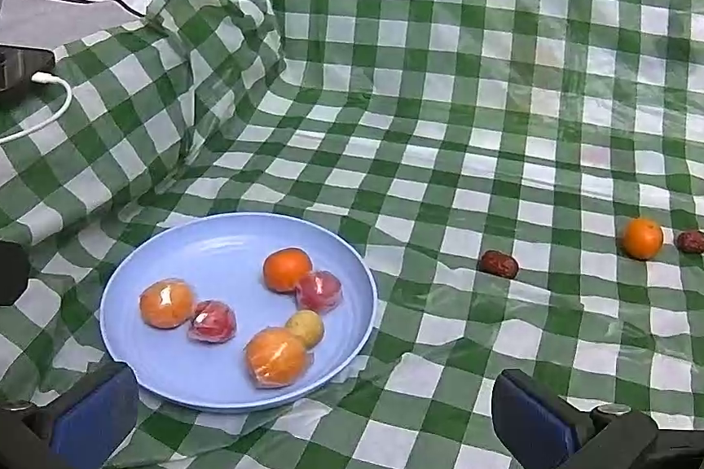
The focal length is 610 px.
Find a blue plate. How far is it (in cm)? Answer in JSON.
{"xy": [219, 252], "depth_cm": 49.5}
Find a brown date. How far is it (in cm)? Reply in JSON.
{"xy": [495, 263], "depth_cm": 47.6}
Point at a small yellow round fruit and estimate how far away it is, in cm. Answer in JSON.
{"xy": [305, 322], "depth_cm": 41.2}
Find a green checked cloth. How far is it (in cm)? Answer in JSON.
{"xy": [464, 10], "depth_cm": 64.9}
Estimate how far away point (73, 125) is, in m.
0.466
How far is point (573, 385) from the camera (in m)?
0.382
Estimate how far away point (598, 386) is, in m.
0.379
